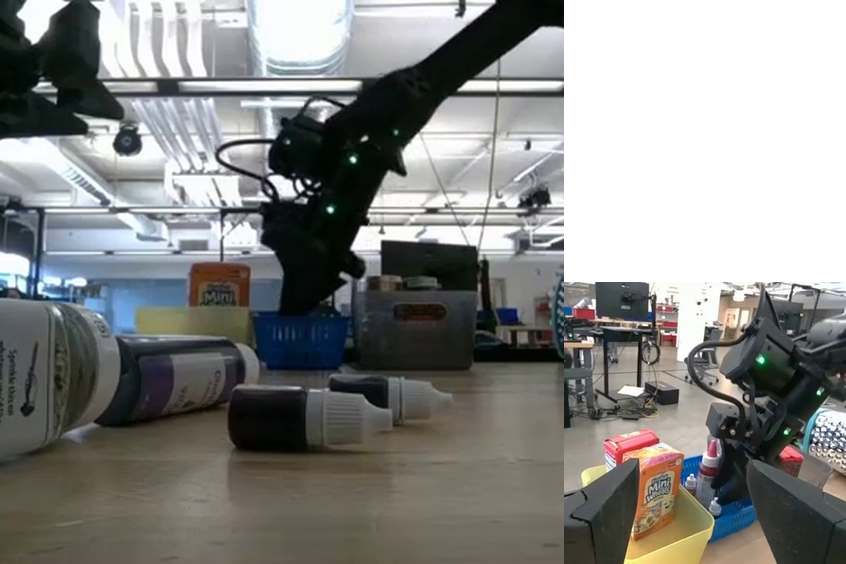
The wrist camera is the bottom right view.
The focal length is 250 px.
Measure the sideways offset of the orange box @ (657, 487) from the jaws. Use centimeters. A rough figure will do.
left by 3

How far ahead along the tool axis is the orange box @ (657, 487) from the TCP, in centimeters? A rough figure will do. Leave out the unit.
19

